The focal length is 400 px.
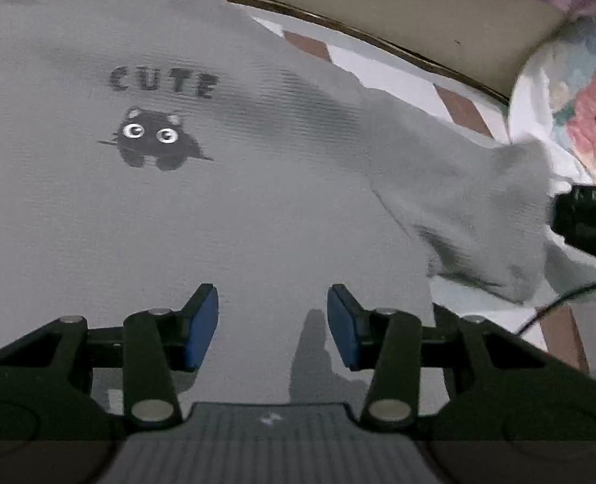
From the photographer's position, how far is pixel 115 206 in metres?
0.168

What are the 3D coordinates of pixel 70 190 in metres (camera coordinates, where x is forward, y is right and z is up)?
(0.164, -0.104, 0.022)

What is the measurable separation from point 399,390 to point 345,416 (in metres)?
0.012

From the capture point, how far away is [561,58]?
0.408 meters

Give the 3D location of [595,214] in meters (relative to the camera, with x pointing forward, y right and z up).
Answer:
(0.238, 0.220, 0.013)

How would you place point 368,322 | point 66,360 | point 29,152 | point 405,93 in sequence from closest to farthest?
1. point 66,360
2. point 368,322
3. point 29,152
4. point 405,93

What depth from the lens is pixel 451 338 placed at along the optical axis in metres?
0.092

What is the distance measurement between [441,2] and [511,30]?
0.358 ft

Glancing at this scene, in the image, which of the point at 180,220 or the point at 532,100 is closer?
the point at 180,220

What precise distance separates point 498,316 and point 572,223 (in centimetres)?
10.1

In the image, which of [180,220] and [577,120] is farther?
[577,120]

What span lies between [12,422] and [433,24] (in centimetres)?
46.7

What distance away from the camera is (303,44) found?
316 mm

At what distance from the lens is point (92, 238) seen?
0.157 meters

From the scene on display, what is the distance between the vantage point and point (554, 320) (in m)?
0.257

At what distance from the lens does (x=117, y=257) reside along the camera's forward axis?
156 mm

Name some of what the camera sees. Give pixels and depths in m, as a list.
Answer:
- chest (58, 201): 0.159 m

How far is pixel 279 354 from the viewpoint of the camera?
0.503 feet
